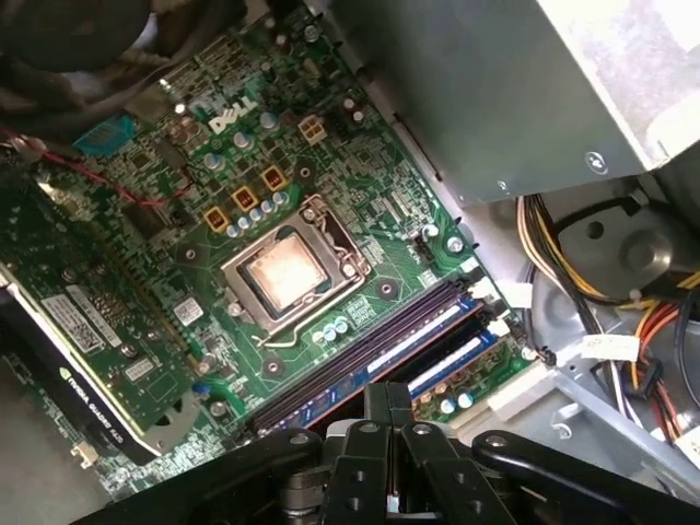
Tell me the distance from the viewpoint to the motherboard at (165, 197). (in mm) 227 mm
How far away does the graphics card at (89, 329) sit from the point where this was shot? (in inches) 6.9 in
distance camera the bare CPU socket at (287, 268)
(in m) 0.225 m
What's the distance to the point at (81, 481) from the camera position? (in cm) 23.5 cm
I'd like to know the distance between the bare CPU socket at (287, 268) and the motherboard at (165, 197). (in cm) 7.5 cm
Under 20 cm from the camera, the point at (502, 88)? yes
